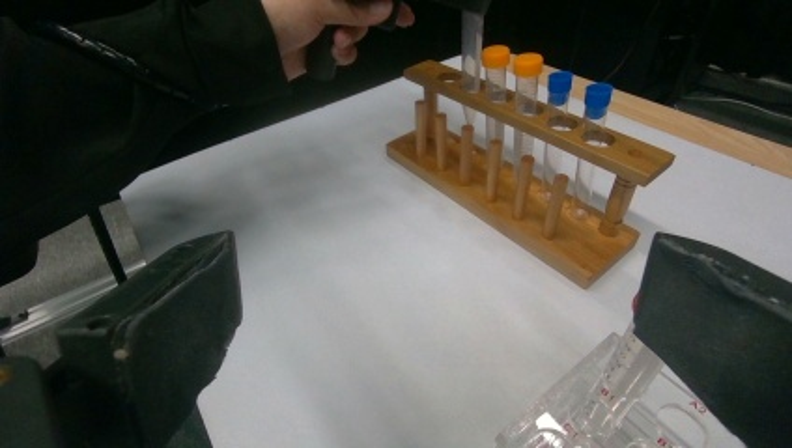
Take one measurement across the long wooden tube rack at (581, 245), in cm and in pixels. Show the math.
Real size ≈ 10.3 cm
Opposite edges: (494, 227), (543, 106)
Size in pixels = sqrt((543 - 494)^2 + (227 - 106)^2) = 131 px
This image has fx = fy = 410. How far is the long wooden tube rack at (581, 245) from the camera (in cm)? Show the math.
Distance from the camera = focal length * real size / size in pixels = 410 * 10.3 / 131 = 32.2 cm
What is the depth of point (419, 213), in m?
0.37
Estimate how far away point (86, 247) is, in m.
1.31
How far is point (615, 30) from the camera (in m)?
1.40
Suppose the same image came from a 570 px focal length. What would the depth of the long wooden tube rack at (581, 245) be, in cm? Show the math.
Distance from the camera = focal length * real size / size in pixels = 570 * 10.3 / 131 = 44.8 cm
